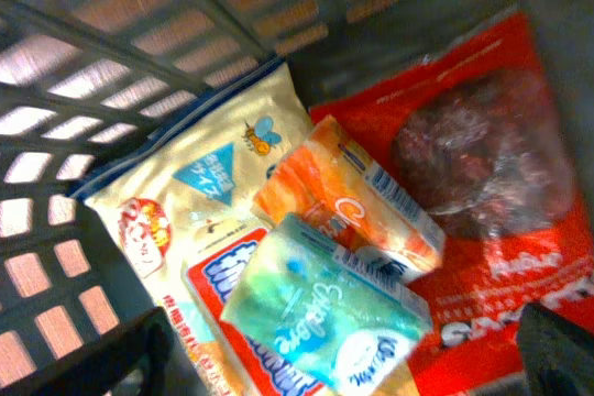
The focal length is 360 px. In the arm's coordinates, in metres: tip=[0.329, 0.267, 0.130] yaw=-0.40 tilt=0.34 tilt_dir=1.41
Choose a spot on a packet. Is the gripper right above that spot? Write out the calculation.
Packet: at (328, 311)
Where the gripper would land: (355, 269)
Error right in the picture ≈ -0.010 m
Error up in the picture ≈ -0.017 m
Picture right, in the arm's axes = (cos(yaw), sin(yaw)) = (cos(-0.40), sin(-0.40)) = (0.921, -0.389)
Picture up, in the arm's axes = (-sin(yaw), cos(yaw)) = (0.389, 0.921)
Move = error right · picture right + error up · picture up = -0.010 · (0.921, -0.389) + (-0.017) · (0.389, 0.921) = (-0.016, -0.012) m
New position = tip + move = (0.329, 0.267) + (-0.016, -0.012) = (0.313, 0.255) m
Distance to move = √((-0.016)² + (-0.012)²) = 0.02000 m
Lined up (within 0.02 m)? 0.02000 ≥ 0.02, so no
